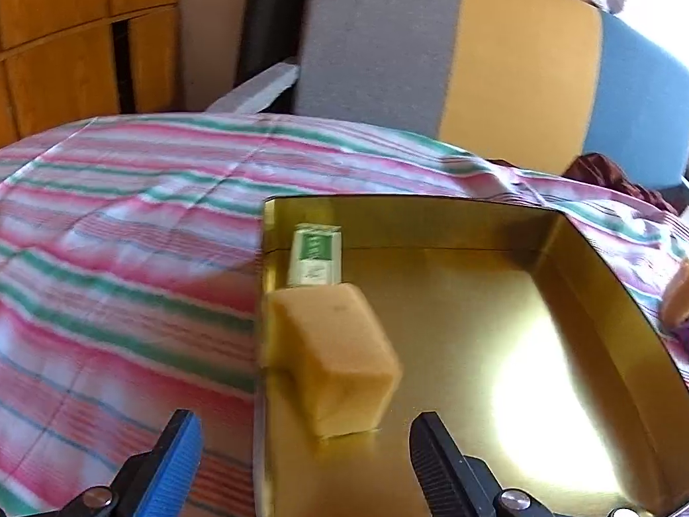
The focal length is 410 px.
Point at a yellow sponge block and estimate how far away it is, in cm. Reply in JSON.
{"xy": [337, 359], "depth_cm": 18.7}
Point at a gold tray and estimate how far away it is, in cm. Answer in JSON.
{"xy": [632, 310], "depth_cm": 23.5}
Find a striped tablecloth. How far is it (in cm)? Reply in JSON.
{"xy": [63, 270], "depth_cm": 31.1}
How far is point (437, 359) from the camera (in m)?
0.26
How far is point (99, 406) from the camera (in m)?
0.22
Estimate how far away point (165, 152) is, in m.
0.47
